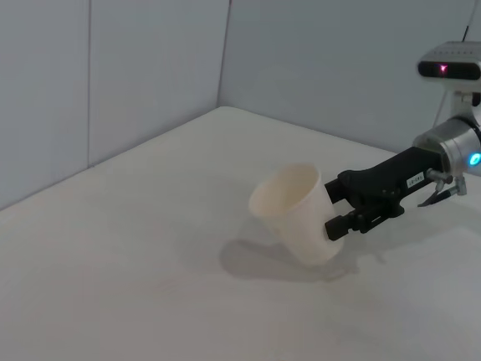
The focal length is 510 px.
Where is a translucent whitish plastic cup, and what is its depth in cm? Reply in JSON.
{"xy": [299, 222], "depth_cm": 46.2}
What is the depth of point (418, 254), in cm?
60.4
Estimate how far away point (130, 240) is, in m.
0.523
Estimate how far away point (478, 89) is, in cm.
47.3
